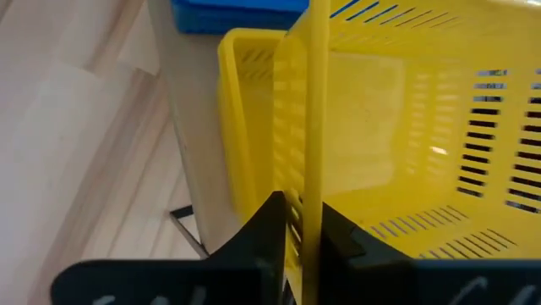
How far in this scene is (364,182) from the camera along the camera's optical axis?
19.8cm

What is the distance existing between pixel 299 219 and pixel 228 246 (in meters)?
0.028

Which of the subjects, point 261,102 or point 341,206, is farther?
point 341,206

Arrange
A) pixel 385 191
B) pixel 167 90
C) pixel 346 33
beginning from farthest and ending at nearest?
pixel 385 191, pixel 167 90, pixel 346 33

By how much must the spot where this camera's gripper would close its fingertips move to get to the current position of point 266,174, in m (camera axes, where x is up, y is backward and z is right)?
(0.007, -0.049, -0.012)

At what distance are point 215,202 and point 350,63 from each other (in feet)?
0.420

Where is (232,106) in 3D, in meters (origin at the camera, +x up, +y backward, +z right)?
(0.023, -0.129, -0.017)

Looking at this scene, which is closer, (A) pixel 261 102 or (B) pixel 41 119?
(A) pixel 261 102

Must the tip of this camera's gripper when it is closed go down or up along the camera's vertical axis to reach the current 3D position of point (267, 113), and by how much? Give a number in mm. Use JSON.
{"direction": "up", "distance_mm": 42}

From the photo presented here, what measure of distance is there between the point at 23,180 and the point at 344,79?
0.294 m

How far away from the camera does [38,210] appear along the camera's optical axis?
25.5cm

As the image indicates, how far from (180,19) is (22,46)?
199 mm

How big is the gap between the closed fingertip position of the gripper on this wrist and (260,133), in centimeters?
6.1

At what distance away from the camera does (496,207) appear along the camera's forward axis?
0.652ft

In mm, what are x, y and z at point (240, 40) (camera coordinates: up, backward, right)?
(53, -128, -13)

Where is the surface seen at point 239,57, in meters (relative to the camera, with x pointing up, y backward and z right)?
(0.049, -0.138, -0.015)

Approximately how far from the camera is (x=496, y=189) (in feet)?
0.652

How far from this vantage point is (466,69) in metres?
0.191

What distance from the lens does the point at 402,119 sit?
20.5 cm

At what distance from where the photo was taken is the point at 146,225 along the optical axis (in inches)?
11.77

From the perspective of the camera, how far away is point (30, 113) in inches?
10.02

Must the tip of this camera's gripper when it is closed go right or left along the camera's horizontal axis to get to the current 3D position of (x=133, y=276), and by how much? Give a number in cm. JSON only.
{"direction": "left", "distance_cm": 2.8}

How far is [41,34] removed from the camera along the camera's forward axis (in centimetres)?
26.1

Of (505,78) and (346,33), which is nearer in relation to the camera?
(346,33)

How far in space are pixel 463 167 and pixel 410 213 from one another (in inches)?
2.31

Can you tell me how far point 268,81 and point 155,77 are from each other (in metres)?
0.201

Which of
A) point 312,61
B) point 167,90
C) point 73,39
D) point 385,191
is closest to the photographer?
point 312,61
